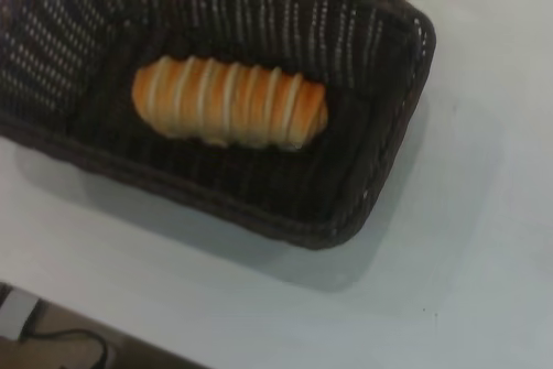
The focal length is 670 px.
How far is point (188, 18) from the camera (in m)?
0.551
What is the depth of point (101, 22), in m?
0.562
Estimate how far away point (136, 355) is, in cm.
142.7
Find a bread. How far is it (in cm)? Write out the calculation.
Position in the image: (229, 101)
Opposite edges: (131, 90), (327, 117)
Apparent span = √((327 - 131)² + (117 - 90)²) = 198 px
True span ≈ 14.9 cm
Depth = focal length · true span / apparent span = 670 · 14.9 / 198 = 50.4 cm
